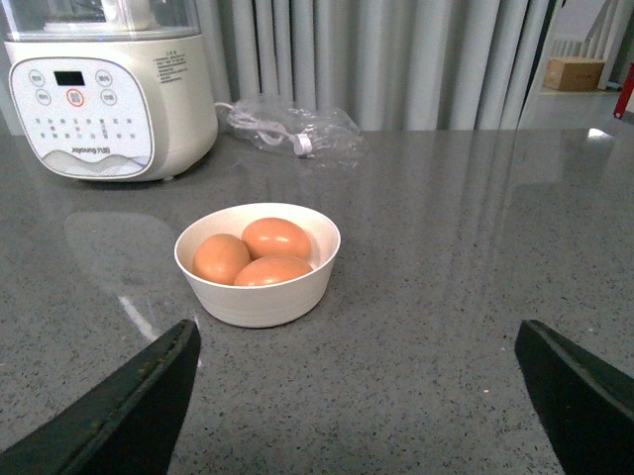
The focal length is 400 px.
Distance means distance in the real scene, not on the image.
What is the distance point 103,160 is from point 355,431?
40.3 centimetres

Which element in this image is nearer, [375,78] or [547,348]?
[547,348]

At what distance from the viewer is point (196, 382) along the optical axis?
0.232 metres

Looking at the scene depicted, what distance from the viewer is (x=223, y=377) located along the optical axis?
235mm

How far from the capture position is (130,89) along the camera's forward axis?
0.406 metres

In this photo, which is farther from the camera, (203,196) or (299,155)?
(299,155)

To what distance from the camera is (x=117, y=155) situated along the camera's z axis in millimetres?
441

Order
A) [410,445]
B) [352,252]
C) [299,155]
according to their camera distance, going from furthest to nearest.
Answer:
[299,155] > [352,252] > [410,445]

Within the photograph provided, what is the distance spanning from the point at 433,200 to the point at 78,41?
407 mm

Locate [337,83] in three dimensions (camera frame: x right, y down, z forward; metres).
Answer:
(0.034, -0.275, 0.681)

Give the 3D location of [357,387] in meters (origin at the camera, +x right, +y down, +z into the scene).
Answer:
(0.023, 0.084, 0.227)

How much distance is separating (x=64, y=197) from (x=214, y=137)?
208 mm

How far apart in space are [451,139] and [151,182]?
1.538ft

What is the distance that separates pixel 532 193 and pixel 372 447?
0.386m

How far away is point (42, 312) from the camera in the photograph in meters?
0.287

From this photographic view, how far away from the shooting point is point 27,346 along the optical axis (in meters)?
0.257

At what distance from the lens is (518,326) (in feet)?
0.884

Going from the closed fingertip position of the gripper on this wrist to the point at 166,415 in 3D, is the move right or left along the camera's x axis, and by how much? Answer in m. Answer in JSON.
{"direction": "left", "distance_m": 0.040}

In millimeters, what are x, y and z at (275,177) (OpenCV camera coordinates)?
(-55, -84, 513)

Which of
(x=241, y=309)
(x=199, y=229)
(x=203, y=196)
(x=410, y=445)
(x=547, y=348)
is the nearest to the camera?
(x=547, y=348)

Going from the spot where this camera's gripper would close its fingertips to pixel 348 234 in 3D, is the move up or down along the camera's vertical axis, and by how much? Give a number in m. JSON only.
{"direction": "up", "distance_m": 0.031}

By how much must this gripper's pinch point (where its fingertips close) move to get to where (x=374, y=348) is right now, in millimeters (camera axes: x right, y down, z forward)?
(29, 46, 152)

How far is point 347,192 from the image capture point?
1.543ft

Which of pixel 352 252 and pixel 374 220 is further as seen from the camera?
pixel 374 220

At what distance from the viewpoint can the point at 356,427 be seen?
0.677ft

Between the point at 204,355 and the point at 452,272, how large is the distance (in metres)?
0.203

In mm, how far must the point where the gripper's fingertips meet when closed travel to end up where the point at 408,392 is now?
146
